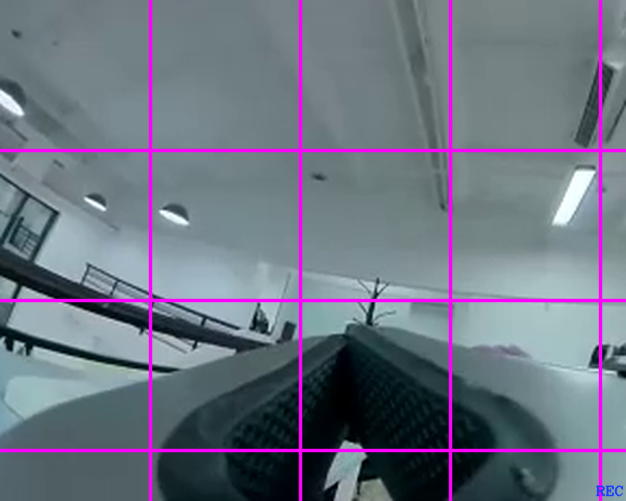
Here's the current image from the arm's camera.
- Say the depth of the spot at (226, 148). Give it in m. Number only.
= 4.29
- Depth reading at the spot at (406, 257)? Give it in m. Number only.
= 4.20
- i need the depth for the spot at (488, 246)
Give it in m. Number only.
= 3.89
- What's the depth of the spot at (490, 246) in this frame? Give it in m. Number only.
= 3.88
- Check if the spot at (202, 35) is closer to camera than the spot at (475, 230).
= yes
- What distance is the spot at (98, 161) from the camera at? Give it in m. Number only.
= 5.39
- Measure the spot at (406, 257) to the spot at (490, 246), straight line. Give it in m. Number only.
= 1.11
